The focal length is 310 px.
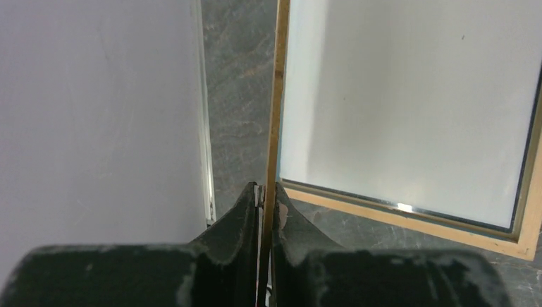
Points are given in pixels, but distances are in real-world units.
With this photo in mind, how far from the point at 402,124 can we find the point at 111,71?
0.469 metres

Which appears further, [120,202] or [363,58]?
[120,202]

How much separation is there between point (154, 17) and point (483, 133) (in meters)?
0.571

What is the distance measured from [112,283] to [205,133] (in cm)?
59.1

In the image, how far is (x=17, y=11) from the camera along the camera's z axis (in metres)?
0.407

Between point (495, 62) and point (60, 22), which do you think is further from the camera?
point (60, 22)

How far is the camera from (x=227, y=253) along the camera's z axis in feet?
0.230

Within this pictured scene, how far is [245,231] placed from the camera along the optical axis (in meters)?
0.089

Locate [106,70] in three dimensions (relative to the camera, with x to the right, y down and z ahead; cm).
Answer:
(-27.8, -13.9, 50.5)

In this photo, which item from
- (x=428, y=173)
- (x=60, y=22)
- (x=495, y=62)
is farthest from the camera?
(x=60, y=22)

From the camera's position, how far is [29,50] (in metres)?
0.418

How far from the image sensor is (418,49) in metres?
0.367

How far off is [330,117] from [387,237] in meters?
0.183

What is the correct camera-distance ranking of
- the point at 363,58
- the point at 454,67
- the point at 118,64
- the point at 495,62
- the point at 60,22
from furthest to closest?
the point at 118,64 → the point at 60,22 → the point at 363,58 → the point at 454,67 → the point at 495,62

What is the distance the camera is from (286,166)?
1.619 ft

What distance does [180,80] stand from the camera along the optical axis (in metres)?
0.632

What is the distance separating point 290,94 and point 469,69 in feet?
0.768

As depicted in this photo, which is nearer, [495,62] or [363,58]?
[495,62]

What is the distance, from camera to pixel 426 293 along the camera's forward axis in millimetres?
31

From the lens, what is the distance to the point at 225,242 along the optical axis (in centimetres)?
7.9

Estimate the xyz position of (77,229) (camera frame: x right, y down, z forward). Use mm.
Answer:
(-305, 119, 474)

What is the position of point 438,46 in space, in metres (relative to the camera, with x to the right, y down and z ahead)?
(0.196, -0.124, 0.354)

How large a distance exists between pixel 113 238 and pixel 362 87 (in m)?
0.474
